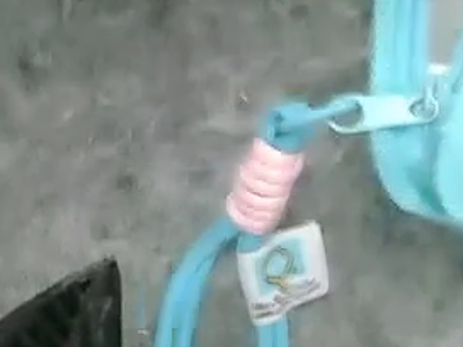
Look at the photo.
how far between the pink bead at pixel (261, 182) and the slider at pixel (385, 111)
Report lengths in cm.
4.2 cm

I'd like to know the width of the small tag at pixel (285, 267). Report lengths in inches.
1.2 in

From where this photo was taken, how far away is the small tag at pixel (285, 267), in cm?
25.7 cm

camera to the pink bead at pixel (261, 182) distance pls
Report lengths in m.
0.233 m

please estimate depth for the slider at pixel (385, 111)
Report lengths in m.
0.217 m

